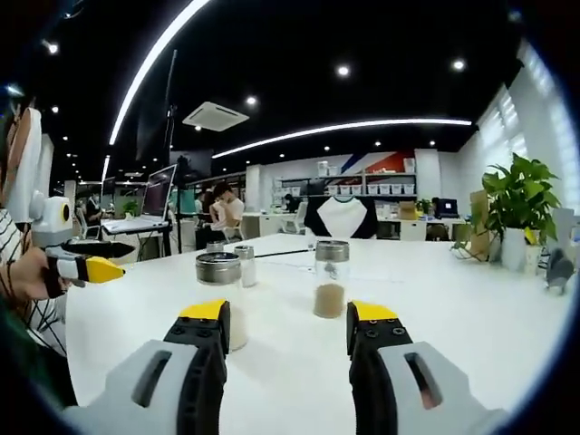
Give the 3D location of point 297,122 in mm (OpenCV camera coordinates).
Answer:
(205, -2101, 3908)

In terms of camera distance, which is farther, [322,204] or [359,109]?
[359,109]

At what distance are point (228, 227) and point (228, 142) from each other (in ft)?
11.20

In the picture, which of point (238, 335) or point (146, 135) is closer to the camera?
point (238, 335)

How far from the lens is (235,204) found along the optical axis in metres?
2.34

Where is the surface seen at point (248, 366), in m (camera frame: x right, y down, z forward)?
(-0.045, 0.169, 0.164)

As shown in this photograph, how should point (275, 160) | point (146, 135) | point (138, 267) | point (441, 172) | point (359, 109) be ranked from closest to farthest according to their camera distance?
point (138, 267) → point (146, 135) → point (359, 109) → point (441, 172) → point (275, 160)

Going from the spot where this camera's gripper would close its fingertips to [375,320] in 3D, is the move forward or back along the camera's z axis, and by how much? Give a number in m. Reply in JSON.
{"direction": "back", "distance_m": 0.051}

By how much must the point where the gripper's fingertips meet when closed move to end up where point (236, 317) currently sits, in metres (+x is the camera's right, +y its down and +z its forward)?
(-0.070, 0.060, 0.064)

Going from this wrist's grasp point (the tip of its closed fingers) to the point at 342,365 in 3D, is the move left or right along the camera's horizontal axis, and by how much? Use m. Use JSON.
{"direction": "right", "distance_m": 0.049}

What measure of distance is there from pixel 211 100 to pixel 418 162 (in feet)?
15.81

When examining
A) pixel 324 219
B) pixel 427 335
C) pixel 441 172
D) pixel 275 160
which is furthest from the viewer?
pixel 275 160

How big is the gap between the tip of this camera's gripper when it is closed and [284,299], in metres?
0.24

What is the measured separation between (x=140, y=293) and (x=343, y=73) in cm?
258.9

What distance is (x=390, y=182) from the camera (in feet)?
14.43

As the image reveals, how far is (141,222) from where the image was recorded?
0.66 meters

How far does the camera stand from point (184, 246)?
2006 millimetres

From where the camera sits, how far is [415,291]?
0.32 m

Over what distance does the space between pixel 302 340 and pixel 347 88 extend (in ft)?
10.95

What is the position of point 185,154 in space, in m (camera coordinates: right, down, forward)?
(-1.145, -0.693, 1.825)

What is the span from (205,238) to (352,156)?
4500 mm

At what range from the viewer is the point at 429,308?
0.24m

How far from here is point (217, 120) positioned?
2.94 meters

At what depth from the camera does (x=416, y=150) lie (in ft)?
12.88

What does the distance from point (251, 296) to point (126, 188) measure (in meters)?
5.98

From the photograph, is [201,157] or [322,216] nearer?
[322,216]

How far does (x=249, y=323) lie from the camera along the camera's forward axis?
0.842 ft
